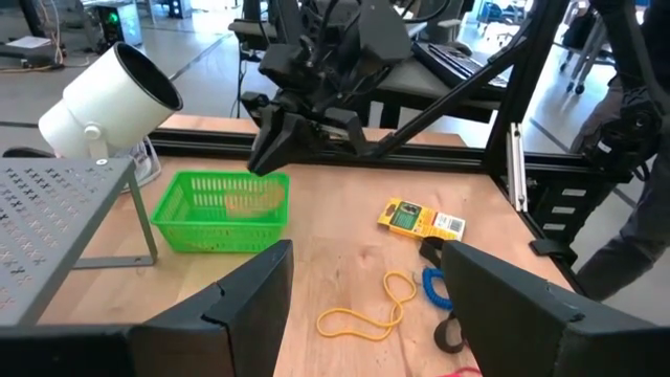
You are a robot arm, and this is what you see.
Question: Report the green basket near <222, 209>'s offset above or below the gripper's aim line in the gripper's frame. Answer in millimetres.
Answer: 134 millimetres down

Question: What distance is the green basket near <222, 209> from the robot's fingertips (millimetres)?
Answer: 414 millimetres

